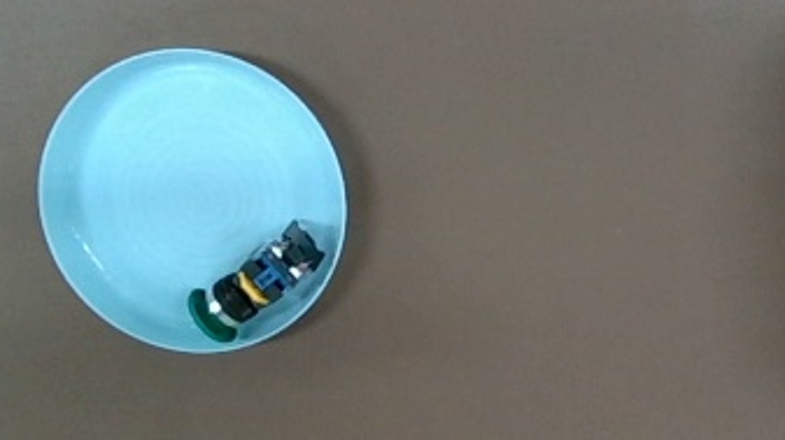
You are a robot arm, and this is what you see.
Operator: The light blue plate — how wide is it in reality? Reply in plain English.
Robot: The breadth of the light blue plate is about 183 millimeters.
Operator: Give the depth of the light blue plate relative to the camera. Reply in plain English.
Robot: Measured from the camera, the light blue plate is 547 millimeters away.
